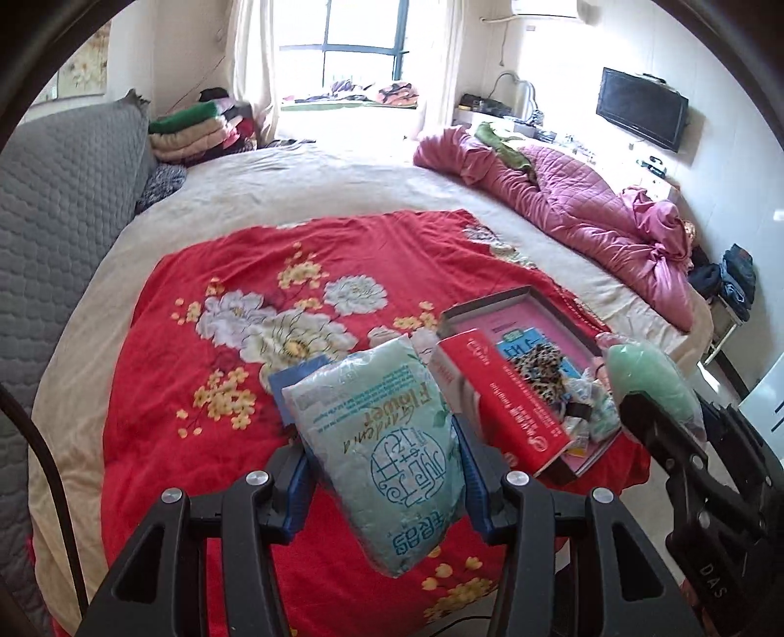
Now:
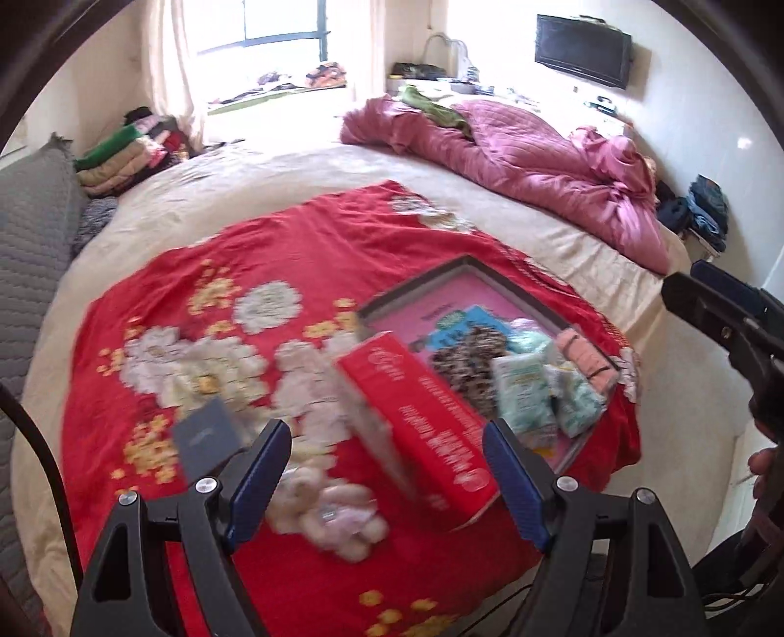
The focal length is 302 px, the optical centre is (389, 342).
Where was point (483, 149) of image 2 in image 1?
[545, 196]
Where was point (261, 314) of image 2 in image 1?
[350, 300]
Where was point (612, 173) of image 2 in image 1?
[655, 234]
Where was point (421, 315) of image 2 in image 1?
[491, 327]
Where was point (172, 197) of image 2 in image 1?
[250, 180]
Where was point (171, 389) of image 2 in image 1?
[254, 347]
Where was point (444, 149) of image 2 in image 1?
[511, 189]
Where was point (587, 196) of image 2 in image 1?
[630, 252]
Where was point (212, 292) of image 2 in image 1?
[301, 272]
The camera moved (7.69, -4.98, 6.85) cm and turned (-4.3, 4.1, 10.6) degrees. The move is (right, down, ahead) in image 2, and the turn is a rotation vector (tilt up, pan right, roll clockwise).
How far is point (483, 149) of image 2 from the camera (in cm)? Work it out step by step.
In image 1: (545, 196)
Lens distortion: too large to triangulate
Depth by eye ≈ 76.2 cm
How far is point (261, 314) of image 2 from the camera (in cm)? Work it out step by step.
In image 1: (350, 300)
Lens distortion: too large to triangulate
Depth by eye ≈ 42.3 cm
